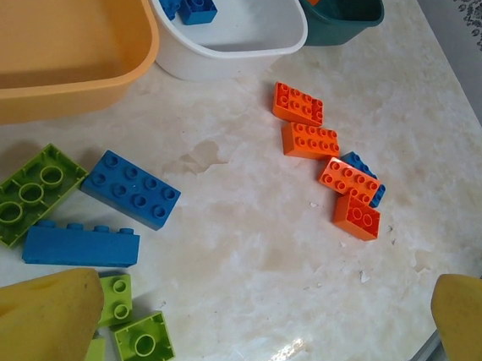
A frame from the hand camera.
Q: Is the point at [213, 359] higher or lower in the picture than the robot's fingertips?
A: In the picture, the point at [213, 359] appears lower than the robot's fingertips.
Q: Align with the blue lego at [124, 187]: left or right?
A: Confirmed: left.
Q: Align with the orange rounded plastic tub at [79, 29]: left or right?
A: Confirmed: left.
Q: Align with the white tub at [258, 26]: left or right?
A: Confirmed: left.
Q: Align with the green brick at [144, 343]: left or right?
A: Confirmed: left.
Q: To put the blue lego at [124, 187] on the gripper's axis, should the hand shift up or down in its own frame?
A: Move the gripper down.
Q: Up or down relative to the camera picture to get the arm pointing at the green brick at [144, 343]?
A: It's down.
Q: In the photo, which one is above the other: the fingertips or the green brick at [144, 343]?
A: The fingertips appear above the green brick at [144, 343] in the photo.
